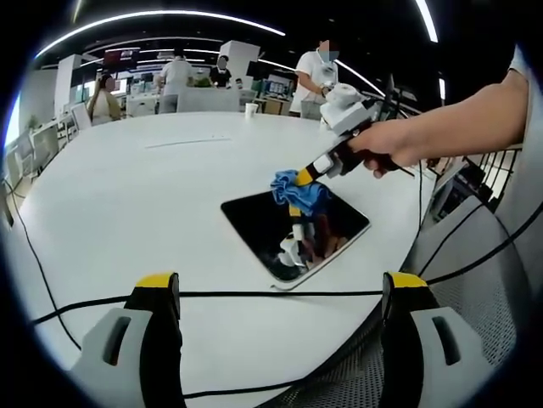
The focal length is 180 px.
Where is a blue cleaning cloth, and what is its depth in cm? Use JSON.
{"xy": [310, 197], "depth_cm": 30.9}
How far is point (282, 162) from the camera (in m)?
0.478
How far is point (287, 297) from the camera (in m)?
0.174
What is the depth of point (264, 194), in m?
0.324
